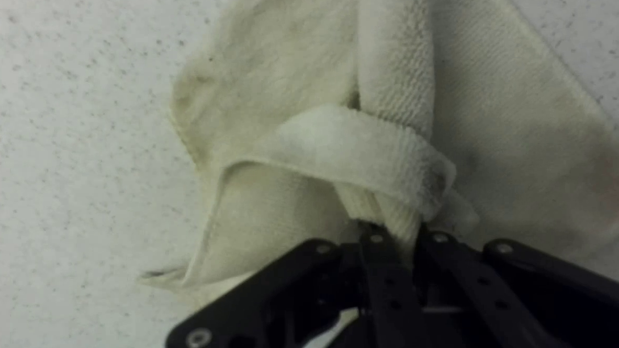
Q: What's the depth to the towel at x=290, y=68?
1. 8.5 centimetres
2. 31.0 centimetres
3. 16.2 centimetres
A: 3
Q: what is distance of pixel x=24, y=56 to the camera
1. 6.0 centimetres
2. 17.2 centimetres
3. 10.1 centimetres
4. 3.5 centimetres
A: 2
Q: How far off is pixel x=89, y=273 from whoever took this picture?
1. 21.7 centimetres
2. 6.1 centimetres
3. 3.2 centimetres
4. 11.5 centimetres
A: 1
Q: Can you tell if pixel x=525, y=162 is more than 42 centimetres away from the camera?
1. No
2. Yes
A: 1
